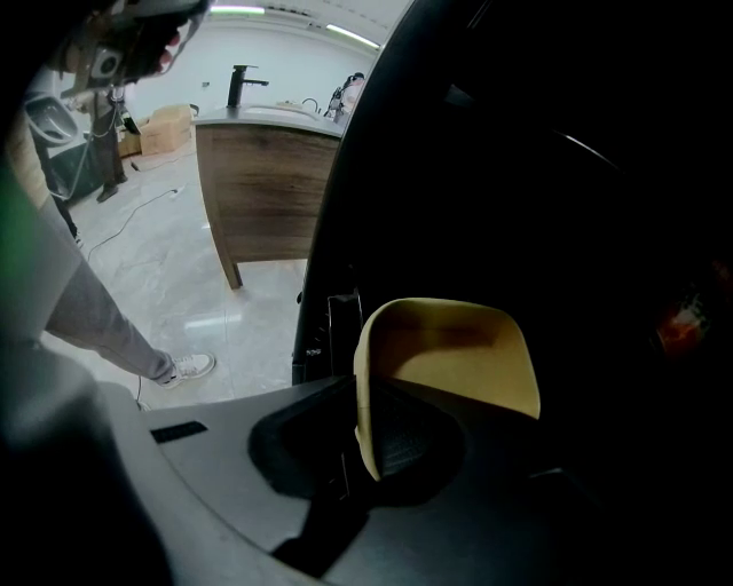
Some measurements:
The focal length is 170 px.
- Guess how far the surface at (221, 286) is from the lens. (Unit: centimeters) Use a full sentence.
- The estimated depth of the surface at (221, 286) from the camera is 77.1 cm.
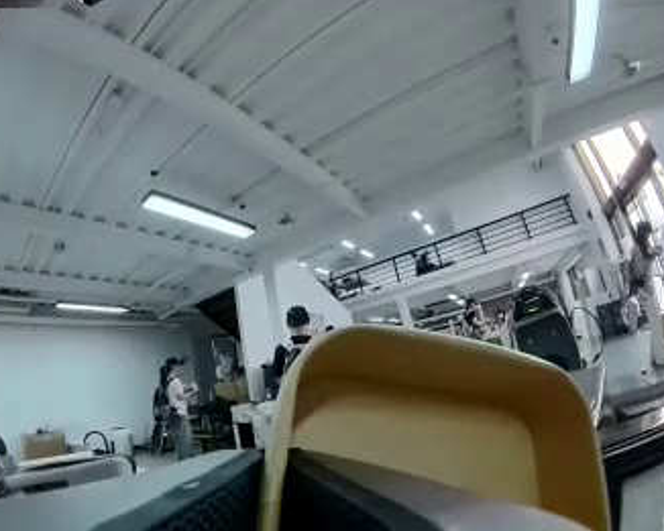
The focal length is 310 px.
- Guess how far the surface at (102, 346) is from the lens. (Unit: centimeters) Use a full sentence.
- The estimated depth of the surface at (102, 346) from the camera is 443.3 cm.
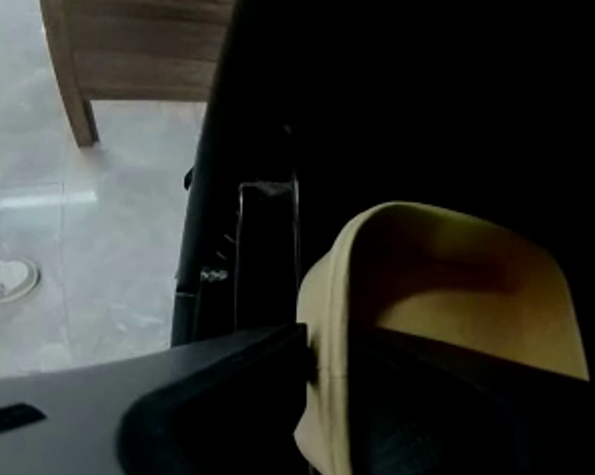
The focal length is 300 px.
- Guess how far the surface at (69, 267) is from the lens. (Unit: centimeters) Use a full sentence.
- The estimated depth of the surface at (69, 267) from the camera is 68.1 cm.
